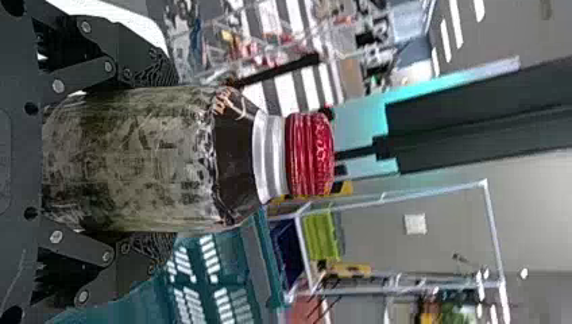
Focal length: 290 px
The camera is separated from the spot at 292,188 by 13.2 centimetres.
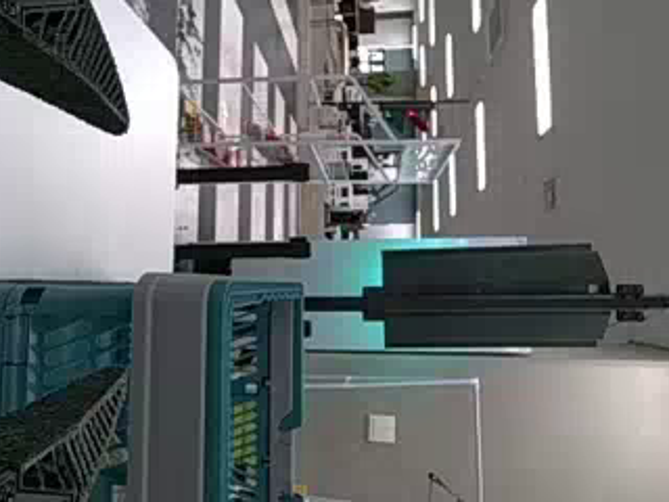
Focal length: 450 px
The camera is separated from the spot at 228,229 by 365.4 centimetres.
